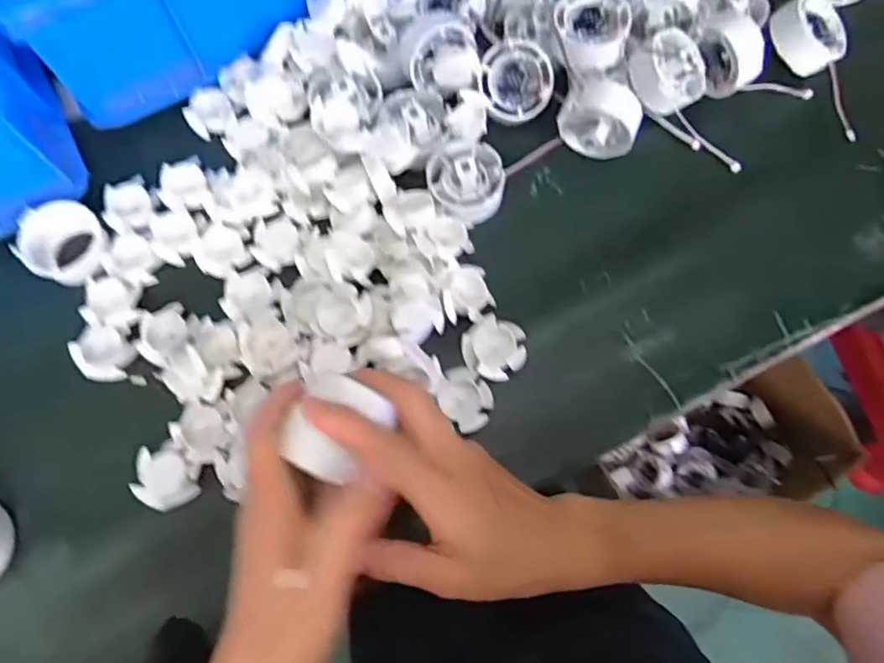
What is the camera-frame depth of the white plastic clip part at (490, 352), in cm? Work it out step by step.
Edges: (492, 313), (492, 382)
Physical size parallel to the image plane ≈ 4.5 cm
Size in the image = 382 - 313 = 69 px
Focal length ≈ 620 px
Distance = focal length * physical size / size in the image = 620 * 4.5 / 69 = 40.4 cm
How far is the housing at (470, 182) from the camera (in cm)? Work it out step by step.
Edges: (467, 141), (467, 225)
Physical size parallel to the image plane ≈ 5.9 cm
Size in the image = 225 - 141 = 84 px
Distance = focal length * physical size / size in the image = 620 * 5.9 / 84 = 43.5 cm
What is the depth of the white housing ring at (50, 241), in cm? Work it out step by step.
Edges: (18, 223), (104, 253)
Physical size parallel to the image plane ≈ 6.4 cm
Size in the image = sqrt((104 - 18)^2 + (253 - 223)^2) = 91 px
Distance = focal length * physical size / size in the image = 620 * 6.4 / 91 = 43.6 cm
